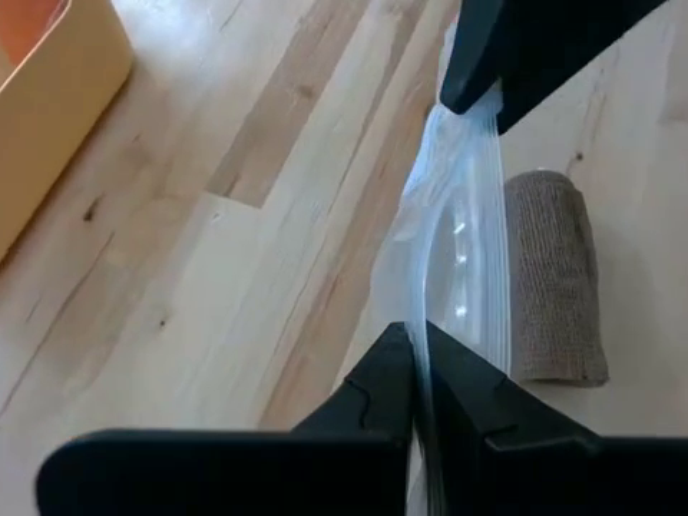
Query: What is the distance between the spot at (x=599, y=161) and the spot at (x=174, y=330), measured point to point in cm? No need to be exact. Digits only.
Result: 28
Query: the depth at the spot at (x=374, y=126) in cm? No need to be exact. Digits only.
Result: 32
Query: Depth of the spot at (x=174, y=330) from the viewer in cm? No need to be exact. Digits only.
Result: 28
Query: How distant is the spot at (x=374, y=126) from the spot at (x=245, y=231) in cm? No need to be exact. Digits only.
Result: 11
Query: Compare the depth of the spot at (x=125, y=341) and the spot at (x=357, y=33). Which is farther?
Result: spot at (x=357, y=33)
